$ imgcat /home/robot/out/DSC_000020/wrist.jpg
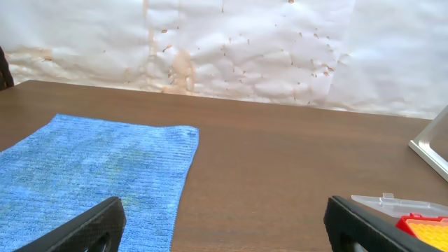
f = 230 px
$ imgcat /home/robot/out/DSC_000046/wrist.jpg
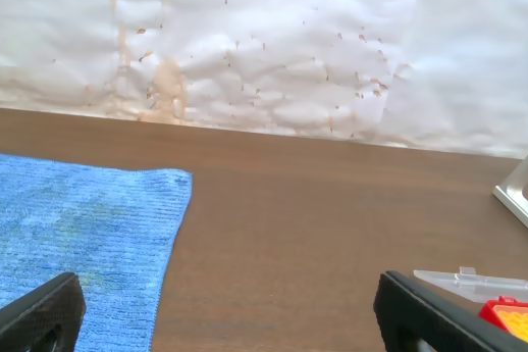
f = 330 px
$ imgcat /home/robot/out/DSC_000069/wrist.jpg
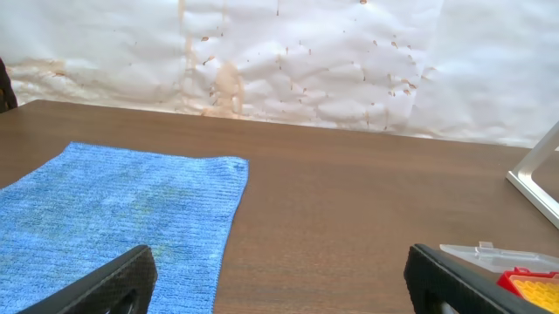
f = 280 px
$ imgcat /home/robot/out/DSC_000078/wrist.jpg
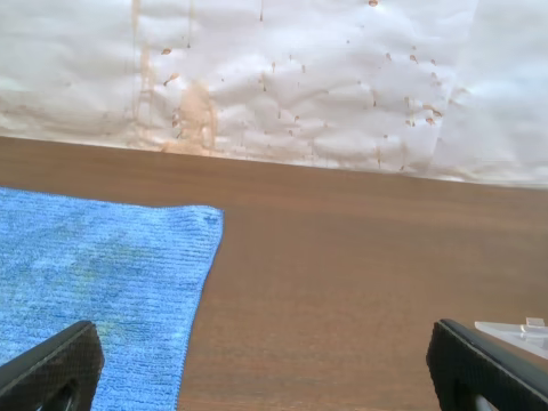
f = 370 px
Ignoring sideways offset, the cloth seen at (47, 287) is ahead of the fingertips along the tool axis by 7in.
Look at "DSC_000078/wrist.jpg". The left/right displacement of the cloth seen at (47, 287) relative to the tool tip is 8in left.
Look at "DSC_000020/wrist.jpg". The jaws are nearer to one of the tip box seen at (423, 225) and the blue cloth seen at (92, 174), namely the tip box.
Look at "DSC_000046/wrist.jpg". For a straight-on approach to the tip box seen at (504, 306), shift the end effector 8in right and 5in down.
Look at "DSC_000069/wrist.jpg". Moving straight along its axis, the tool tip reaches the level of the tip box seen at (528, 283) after 4in.
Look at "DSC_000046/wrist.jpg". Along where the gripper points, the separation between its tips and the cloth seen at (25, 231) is 8in.
